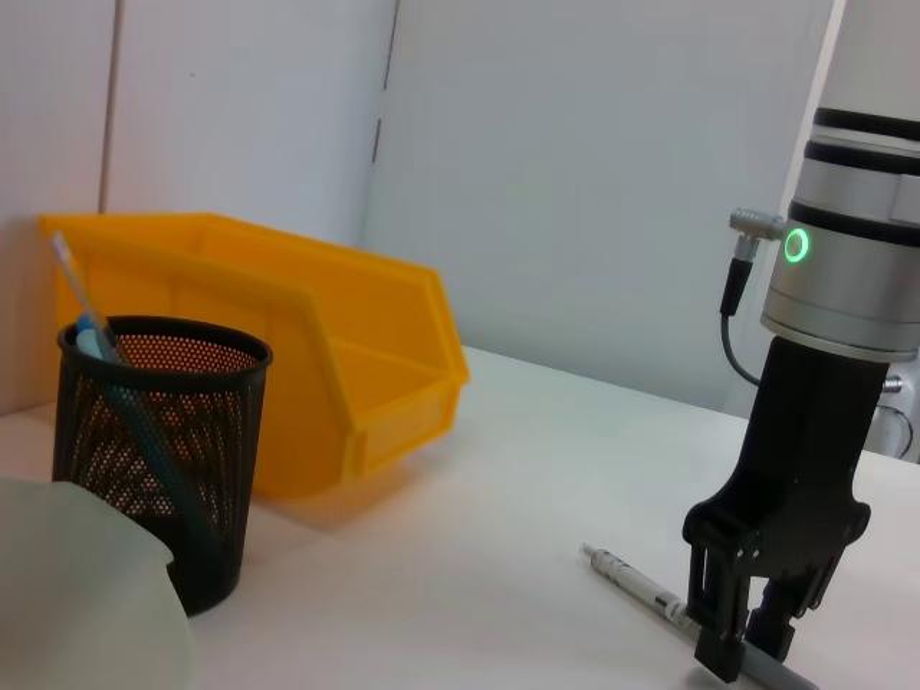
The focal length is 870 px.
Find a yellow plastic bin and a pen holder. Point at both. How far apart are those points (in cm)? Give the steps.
Yellow plastic bin: at (368, 373), depth ~ 56.0 cm
Pen holder: at (154, 434), depth ~ 32.6 cm
Gap across the image ~ 6.0 cm
Depth gap = 56.0 - 32.6 = 23.4 cm
Total distance = sqrt(gap across the image**2 + depth gap**2) = sqrt(6.0**2 + 23.4**2) = 24.2 cm
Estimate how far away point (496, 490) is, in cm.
53.2
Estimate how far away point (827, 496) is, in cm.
33.3
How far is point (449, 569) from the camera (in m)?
0.43
